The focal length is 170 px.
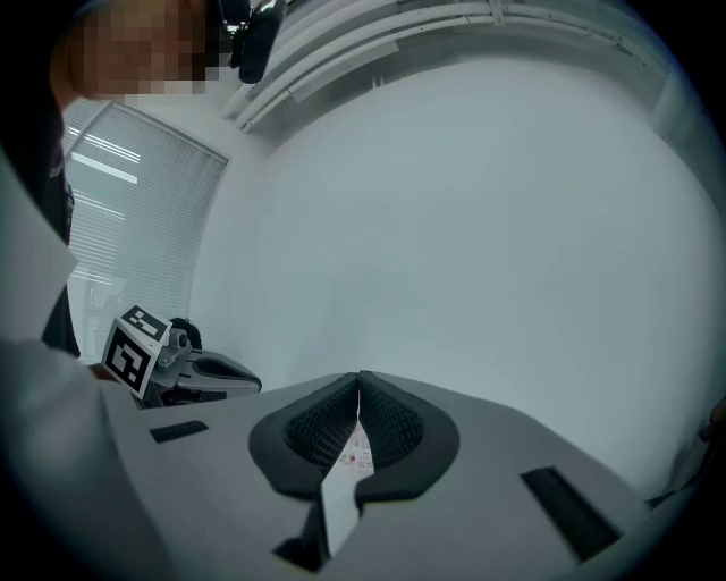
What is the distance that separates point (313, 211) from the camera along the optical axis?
2.474 ft

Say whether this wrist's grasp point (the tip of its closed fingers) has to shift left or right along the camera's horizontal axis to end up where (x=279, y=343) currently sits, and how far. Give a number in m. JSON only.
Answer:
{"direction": "left", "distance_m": 0.371}

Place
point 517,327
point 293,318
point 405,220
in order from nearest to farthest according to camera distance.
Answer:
point 517,327, point 405,220, point 293,318

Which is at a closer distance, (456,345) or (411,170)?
(456,345)

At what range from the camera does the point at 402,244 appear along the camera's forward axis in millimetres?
497

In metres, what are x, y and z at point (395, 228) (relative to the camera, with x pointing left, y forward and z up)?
(-0.104, 0.517, 0.185)

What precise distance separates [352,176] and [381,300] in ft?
1.818

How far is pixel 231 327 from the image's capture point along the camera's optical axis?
107.9 cm

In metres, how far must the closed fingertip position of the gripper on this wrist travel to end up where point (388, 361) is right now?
0.402

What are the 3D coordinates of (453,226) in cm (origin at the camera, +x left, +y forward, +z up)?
(-25.1, 42.5, 16.8)

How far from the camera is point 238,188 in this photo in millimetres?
1250

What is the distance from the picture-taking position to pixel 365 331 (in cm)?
51.6

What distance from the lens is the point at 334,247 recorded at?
64.0 cm

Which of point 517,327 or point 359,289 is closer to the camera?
point 517,327

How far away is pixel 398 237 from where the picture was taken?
19.95 inches

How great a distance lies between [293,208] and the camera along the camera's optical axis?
85.6 centimetres

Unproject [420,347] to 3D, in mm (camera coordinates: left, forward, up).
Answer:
(-154, 428, -161)

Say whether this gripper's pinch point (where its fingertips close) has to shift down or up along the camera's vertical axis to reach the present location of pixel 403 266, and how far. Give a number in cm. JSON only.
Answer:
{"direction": "up", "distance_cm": 11.5}

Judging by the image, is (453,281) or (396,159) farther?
(396,159)

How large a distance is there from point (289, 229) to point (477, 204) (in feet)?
2.693

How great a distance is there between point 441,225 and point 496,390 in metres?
0.455

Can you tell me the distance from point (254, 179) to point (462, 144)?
1.824 m

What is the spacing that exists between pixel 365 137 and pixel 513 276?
0.851 m

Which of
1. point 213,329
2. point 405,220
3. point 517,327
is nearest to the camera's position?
point 517,327

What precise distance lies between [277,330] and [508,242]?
912mm

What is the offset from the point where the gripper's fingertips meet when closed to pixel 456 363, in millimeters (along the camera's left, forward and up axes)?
(-242, 268, -138)

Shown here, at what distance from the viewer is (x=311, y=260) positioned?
69.4 centimetres
